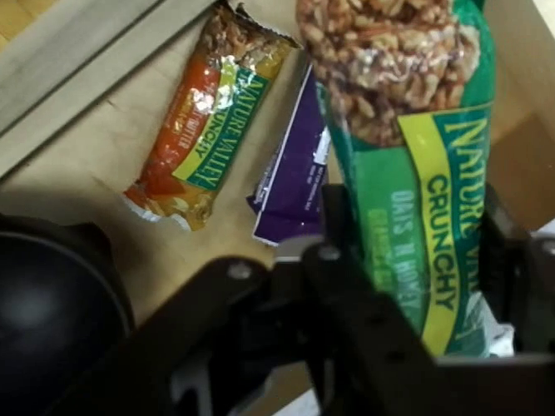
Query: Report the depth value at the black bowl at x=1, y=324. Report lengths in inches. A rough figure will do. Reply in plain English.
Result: The black bowl at x=1, y=324 appears at a camera distance of 13 in.
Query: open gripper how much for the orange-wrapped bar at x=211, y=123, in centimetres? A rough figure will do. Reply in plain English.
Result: A grasp on the orange-wrapped bar at x=211, y=123 requires a jaw opening of about 4 cm.
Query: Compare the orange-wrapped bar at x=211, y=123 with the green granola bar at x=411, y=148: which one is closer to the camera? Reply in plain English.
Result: When the orange-wrapped bar at x=211, y=123 and the green granola bar at x=411, y=148 are compared by distance to the camera, the closer is the green granola bar.
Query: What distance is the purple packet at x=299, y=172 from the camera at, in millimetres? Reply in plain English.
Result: From the lens, the purple packet at x=299, y=172 is about 311 mm away.
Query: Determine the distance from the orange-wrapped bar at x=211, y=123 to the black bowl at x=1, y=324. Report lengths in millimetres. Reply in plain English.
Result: The orange-wrapped bar at x=211, y=123 and the black bowl at x=1, y=324 are 169 mm apart.
